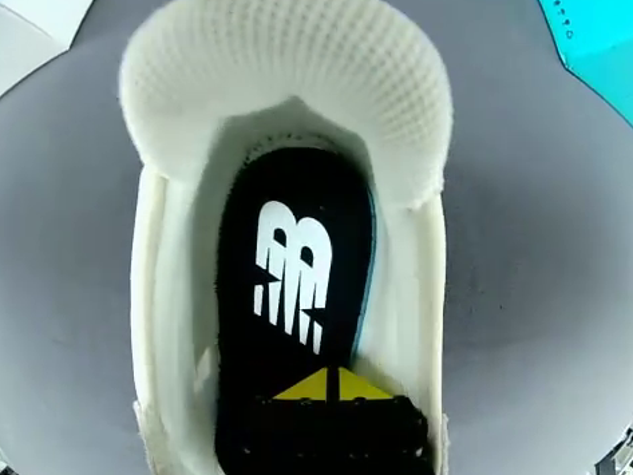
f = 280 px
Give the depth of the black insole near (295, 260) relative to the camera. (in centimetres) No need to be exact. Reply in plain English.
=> The black insole near (295, 260) sits 11 centimetres from the camera.
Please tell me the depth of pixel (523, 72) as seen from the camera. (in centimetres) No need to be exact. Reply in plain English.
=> Relative to the camera, pixel (523, 72) sits at a depth of 14 centimetres.
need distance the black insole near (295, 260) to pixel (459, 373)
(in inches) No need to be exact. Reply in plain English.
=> The distance of the black insole near (295, 260) from pixel (459, 373) is about 5 inches.
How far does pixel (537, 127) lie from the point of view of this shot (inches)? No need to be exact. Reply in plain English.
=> The camera is separated from pixel (537, 127) by 6 inches.
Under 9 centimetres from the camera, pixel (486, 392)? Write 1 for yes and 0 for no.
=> 0
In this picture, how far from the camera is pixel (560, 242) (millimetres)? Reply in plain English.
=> Seen from the camera, pixel (560, 242) lies at a depth of 151 millimetres.
